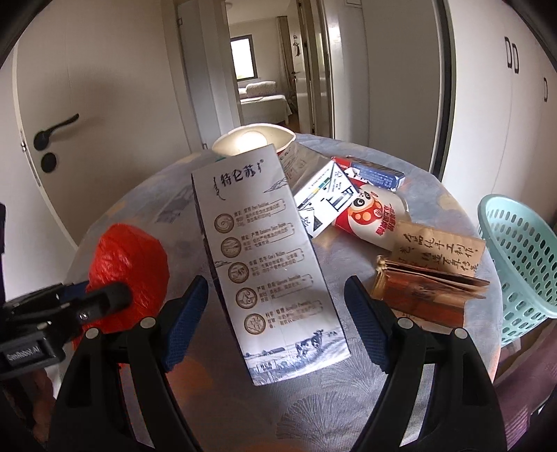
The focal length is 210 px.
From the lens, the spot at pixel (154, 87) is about 0.677m away.
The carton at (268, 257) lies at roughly 0.106m from the camera.
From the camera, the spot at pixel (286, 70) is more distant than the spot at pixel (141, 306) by 3.731m.
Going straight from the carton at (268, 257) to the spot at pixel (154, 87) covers 1.006m.
